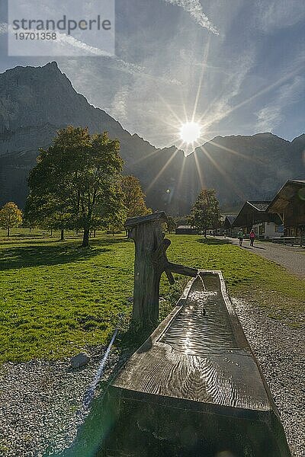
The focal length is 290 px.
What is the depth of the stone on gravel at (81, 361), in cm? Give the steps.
Edges: (70, 366), (88, 355)
Actual size ≈ 34.6 cm
Apparent size = √((88 - 70)² + (366 - 355)²) = 21 px
Depth = focal length · actual size / apparent size = 290 · 34.6 / 21 = 477.8 cm
